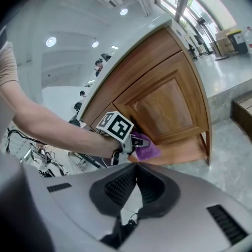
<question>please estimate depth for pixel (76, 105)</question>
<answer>1806mm</answer>
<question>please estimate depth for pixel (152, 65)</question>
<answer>155mm</answer>
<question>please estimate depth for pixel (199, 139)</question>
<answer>369mm</answer>
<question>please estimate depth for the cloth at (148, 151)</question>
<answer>279mm</answer>
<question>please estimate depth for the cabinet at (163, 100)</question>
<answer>208mm</answer>
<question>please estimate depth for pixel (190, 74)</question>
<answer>124mm</answer>
